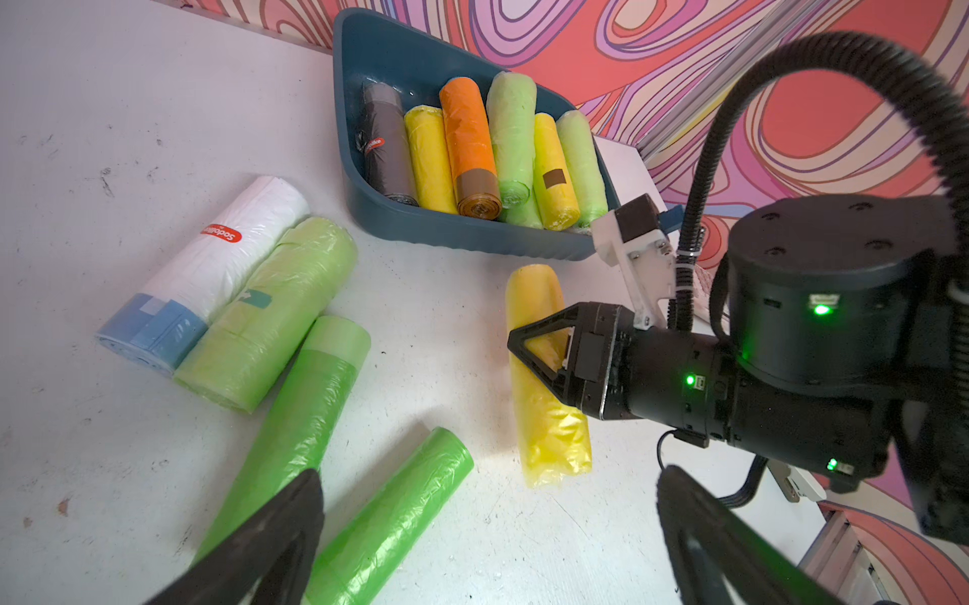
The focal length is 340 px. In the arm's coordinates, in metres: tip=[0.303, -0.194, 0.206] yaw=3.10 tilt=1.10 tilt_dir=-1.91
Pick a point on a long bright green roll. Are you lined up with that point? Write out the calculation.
Long bright green roll: at (355, 565)
Where the gripper would land if lowered straight down: (348, 506)
Gap right in the picture ≈ 0.002 m
Gap up in the picture ≈ -0.029 m
Picture right, in the arm's axes = (cos(yaw), sin(yaw)) = (cos(3.10), sin(3.10)) = (-0.999, 0.042)
Picture up, in the arm's axes = (-sin(yaw), cos(yaw)) = (-0.042, -0.999)
Move = gap right · picture right + gap up · picture up = 0.002 · (-0.999, 0.042) + (-0.029) · (-0.042, -0.999) = (-0.001, 0.029) m
New position = tip + move = (0.303, -0.194) + (-0.001, 0.029) = (0.302, -0.165) m
Distance to move = √((-0.001)² + 0.029²) = 0.029 m
Lined up (within 0.02 m)? 0.029 ≥ 0.02, so no
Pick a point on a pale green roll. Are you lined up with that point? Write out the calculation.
Pale green roll: at (513, 89)
Where the gripper would land if lowered straight down: (348, 506)
Gap right in the picture ≈ 0.084 m
Gap up in the picture ≈ 0.392 m
Picture right, in the arm's axes = (cos(yaw), sin(yaw)) = (cos(3.10), sin(3.10)) = (-0.999, 0.042)
Picture up, in the arm's axes = (-sin(yaw), cos(yaw)) = (-0.042, -0.999)
Move = gap right · picture right + gap up · picture up = 0.084 · (-0.999, 0.042) + 0.392 · (-0.042, -0.999) = (-0.100, -0.388) m
New position = tip + move = (0.303, -0.194) + (-0.100, -0.388) = (0.203, -0.582) m
Distance to move = √((-0.100)² + (-0.388)²) = 0.401 m
Lined up (within 0.02 m)? 0.401 ≥ 0.02, so no
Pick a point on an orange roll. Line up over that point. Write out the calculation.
Orange roll: at (466, 118)
Where the gripper would land if lowered straight down: (348, 506)
Gap right in the picture ≈ 0.035 m
Gap up in the picture ≈ 0.330 m
Picture right, in the arm's axes = (cos(yaw), sin(yaw)) = (cos(3.10), sin(3.10)) = (-0.999, 0.042)
Picture up, in the arm's axes = (-sin(yaw), cos(yaw)) = (-0.042, -0.999)
Move = gap right · picture right + gap up · picture up = 0.035 · (-0.999, 0.042) + 0.330 · (-0.042, -0.999) = (-0.049, -0.328) m
New position = tip + move = (0.303, -0.194) + (-0.049, -0.328) = (0.254, -0.522) m
Distance to move = √((-0.049)² + (-0.328)²) = 0.332 m
Lined up already (within 0.02 m)? 0.332 ≥ 0.02, so no
